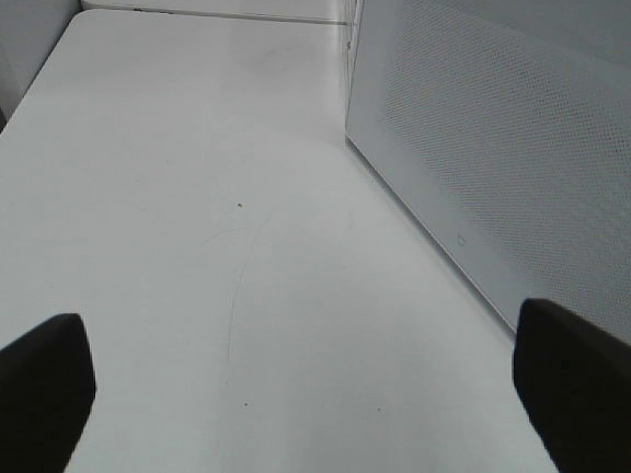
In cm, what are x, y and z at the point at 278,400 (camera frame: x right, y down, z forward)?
(-2.6, 11.4, 38.1)

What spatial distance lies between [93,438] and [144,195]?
0.222 metres

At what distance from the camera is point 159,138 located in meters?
0.551

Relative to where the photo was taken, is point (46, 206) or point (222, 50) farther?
point (222, 50)

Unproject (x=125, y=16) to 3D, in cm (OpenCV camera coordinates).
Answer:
(-24.8, -28.7, 69.9)

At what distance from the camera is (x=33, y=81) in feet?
1.979

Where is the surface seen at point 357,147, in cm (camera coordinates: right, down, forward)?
(4.3, -9.0, 54.4)

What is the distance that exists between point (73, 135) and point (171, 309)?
24.3cm

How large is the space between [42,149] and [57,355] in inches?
19.41

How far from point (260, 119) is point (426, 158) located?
0.210 meters

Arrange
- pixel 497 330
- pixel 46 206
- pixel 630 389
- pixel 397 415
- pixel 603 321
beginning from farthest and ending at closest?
1. pixel 46 206
2. pixel 497 330
3. pixel 397 415
4. pixel 603 321
5. pixel 630 389

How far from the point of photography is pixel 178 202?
1.627ft

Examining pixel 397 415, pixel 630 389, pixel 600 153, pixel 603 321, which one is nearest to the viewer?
pixel 630 389

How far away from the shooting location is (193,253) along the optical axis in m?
0.459

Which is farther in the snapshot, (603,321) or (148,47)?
(148,47)

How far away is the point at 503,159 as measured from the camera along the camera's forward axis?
0.368 metres

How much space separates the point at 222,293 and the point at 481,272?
209 millimetres

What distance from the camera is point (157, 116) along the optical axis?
1.880 ft

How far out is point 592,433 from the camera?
97 millimetres

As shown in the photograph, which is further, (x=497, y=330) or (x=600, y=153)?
(x=497, y=330)

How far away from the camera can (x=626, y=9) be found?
0.856 ft

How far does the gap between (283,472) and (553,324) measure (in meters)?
0.285

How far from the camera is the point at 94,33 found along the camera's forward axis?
2.202 ft
